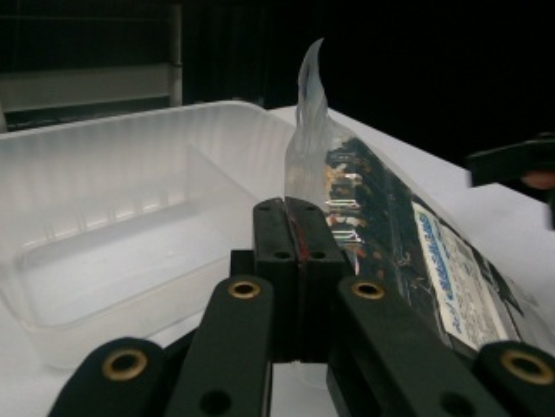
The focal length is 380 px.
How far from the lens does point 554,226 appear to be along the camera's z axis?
19.0 centimetres

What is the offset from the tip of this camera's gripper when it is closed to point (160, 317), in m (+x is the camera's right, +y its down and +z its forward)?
(-0.073, 0.060, 0.116)

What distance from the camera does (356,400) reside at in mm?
69

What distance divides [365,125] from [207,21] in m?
1.679

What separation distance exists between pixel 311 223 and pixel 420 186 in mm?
399

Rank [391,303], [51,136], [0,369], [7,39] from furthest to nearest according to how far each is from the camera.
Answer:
[7,39] > [51,136] > [0,369] > [391,303]

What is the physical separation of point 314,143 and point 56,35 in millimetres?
1614

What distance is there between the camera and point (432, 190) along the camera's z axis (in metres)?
0.467

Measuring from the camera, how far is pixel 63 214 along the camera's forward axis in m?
0.289

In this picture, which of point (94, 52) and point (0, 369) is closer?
point (0, 369)

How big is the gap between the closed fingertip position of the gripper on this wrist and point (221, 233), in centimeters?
22.4

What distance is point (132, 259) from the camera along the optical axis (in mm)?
291

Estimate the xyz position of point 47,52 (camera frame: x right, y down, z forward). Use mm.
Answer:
(-901, -610, 1399)

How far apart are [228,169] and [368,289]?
31.4cm

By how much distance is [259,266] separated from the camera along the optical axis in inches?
3.28

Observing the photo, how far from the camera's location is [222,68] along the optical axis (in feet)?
7.154

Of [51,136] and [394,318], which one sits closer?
[394,318]

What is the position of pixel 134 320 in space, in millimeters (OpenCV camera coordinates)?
(-84, 66, 214)

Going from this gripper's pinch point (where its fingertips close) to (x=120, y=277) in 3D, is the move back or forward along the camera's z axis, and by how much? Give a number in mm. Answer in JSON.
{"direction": "forward", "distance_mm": 162}

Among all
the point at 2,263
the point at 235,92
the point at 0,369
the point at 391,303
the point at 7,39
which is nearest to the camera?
the point at 391,303

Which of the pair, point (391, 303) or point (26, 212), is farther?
point (26, 212)

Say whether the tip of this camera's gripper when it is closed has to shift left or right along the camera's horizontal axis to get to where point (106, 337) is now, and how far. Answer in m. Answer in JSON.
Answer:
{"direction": "left", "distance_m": 0.098}

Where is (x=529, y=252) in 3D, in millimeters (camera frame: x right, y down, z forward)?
(248, 44, 390)

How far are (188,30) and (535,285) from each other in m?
1.971

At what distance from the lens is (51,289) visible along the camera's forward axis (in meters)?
0.255

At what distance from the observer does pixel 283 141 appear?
330 mm
